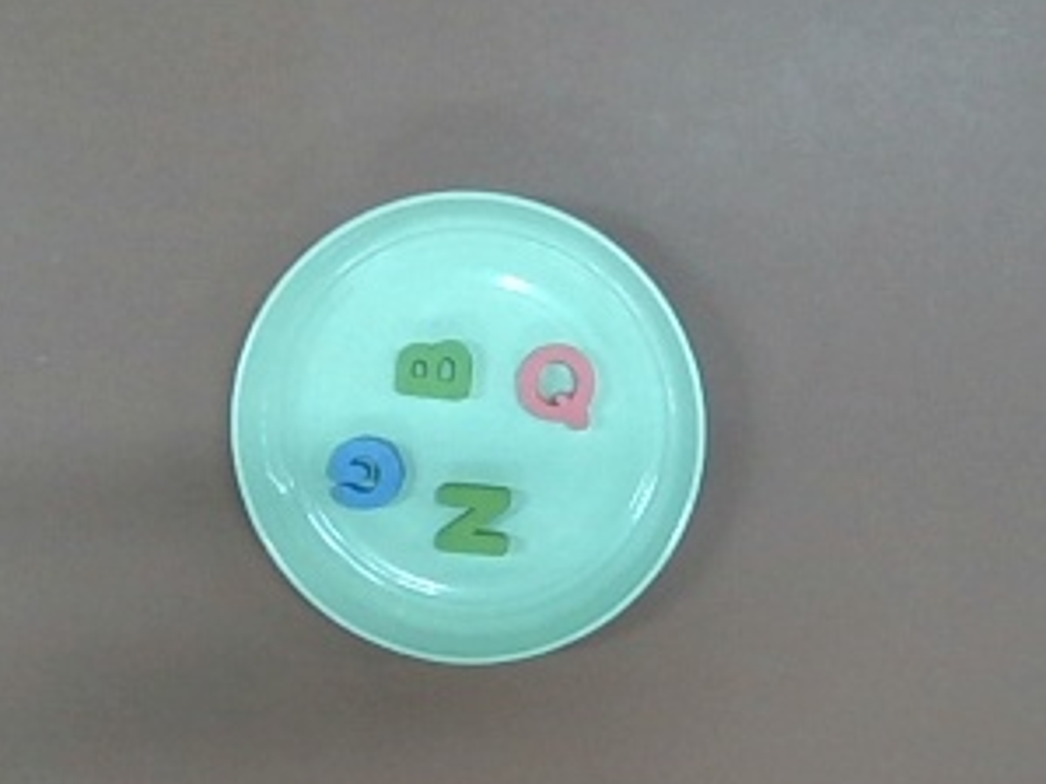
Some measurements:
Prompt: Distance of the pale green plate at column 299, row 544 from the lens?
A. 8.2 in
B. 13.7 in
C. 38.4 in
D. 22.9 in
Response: D. 22.9 in

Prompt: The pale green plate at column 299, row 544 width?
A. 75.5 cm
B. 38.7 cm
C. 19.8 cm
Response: C. 19.8 cm

